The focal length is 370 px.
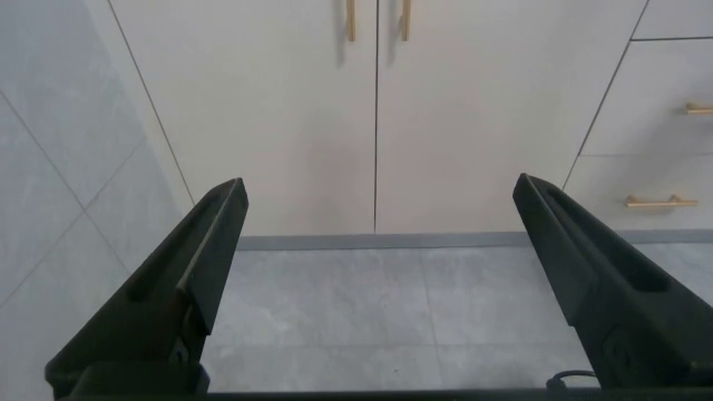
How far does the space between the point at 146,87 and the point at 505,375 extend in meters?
0.864

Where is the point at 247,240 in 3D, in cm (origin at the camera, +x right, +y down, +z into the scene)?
(-27.8, 9.4, 94.9)

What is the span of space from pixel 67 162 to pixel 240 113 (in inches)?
10.60

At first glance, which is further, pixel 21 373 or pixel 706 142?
pixel 706 142

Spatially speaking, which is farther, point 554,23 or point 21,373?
point 554,23

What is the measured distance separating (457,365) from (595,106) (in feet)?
1.862

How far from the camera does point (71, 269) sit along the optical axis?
0.480 metres

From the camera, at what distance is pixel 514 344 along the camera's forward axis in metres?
0.775

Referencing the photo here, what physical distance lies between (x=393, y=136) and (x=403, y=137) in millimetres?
20

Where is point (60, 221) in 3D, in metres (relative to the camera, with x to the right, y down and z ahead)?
(-0.378, 0.022, 0.463)

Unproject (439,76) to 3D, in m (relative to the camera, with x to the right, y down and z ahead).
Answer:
(0.144, -0.216, 0.612)

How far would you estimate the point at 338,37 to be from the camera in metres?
0.566

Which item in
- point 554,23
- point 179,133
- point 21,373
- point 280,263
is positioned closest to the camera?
point 21,373

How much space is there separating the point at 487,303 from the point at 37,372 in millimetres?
813

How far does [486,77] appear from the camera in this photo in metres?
0.613

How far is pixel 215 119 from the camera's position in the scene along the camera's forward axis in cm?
66.0

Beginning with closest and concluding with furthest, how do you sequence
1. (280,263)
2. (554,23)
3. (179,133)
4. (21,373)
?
(21,373), (554,23), (179,133), (280,263)

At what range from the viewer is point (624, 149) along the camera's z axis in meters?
0.720

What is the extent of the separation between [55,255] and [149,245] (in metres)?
0.218

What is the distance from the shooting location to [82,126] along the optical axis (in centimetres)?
50.9

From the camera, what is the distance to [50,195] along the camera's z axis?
0.450 m

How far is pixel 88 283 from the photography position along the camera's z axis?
0.510m

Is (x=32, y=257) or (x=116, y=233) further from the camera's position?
(x=116, y=233)
